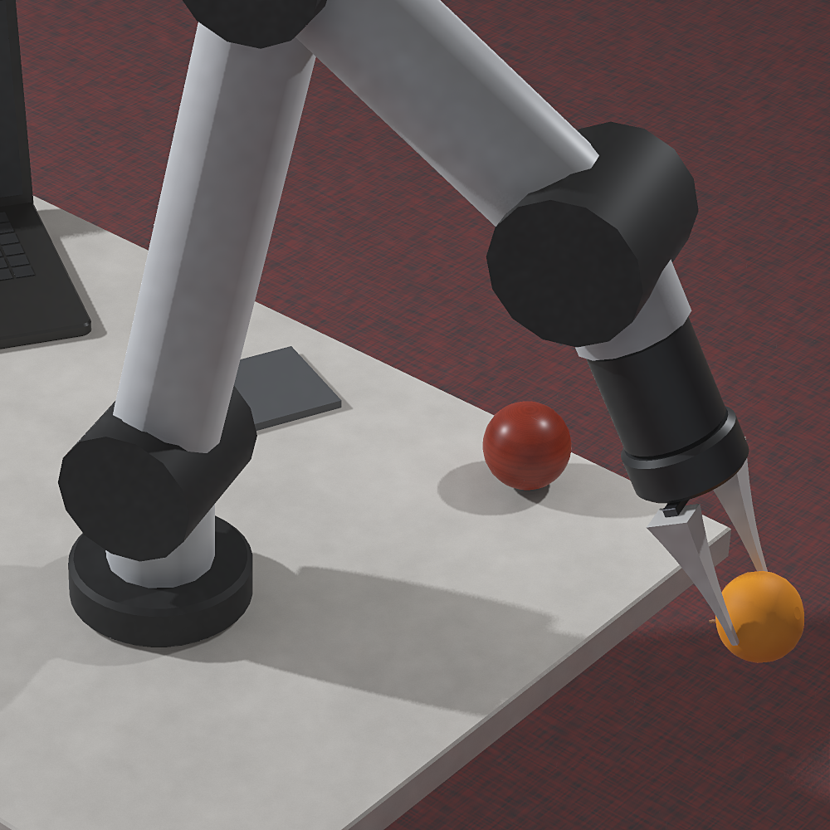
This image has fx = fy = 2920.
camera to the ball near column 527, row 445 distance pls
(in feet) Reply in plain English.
Somewhere near 7.3 feet.
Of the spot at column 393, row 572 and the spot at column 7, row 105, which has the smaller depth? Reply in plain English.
That's the spot at column 393, row 572.
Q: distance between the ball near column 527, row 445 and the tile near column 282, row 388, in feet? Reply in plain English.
Roughly 0.8 feet.
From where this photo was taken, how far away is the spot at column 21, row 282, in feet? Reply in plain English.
I'd estimate 8.1 feet.
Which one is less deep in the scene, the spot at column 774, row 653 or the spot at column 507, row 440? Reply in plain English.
That would be the spot at column 774, row 653.
